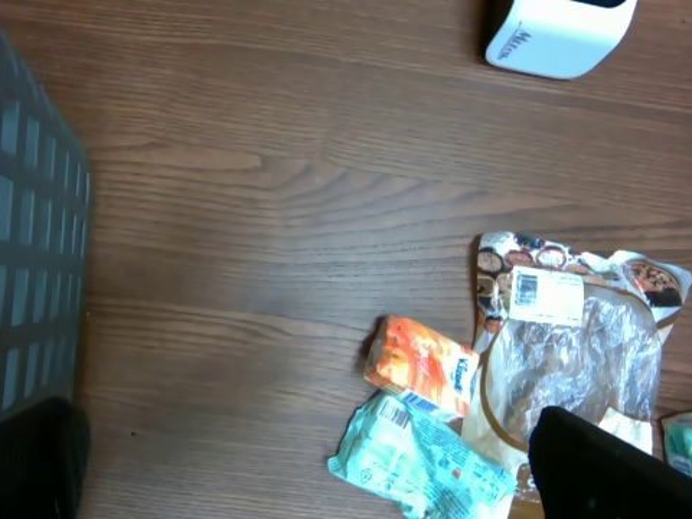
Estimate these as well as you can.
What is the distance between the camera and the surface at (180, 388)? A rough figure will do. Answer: The surface at (180, 388) sits 34 cm from the camera.
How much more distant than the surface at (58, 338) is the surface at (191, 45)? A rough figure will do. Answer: The surface at (191, 45) is more remote from the camera than the surface at (58, 338) by 9 cm.
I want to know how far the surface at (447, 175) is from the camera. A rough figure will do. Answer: The range from the camera to the surface at (447, 175) is 39 cm.
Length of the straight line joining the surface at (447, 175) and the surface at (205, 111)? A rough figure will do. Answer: Measured point to point, the surface at (447, 175) and the surface at (205, 111) are 20 cm apart.
